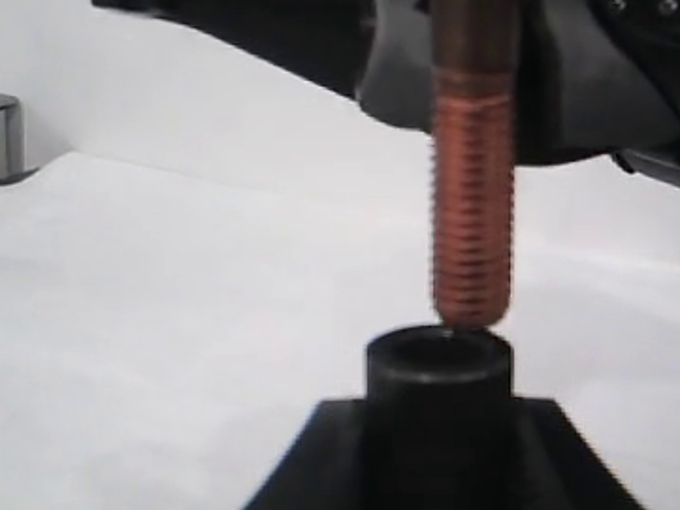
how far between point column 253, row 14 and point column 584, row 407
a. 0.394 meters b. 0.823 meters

a. 0.394 meters

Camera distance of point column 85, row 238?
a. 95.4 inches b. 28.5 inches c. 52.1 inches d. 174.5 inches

b. 28.5 inches

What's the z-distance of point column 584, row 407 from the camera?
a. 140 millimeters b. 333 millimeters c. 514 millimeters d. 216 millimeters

c. 514 millimeters

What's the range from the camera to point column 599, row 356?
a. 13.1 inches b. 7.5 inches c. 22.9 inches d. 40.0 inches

c. 22.9 inches

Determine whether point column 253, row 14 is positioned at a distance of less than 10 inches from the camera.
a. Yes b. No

a. Yes

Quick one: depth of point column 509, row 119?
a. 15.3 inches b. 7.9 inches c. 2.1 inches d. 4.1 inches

d. 4.1 inches

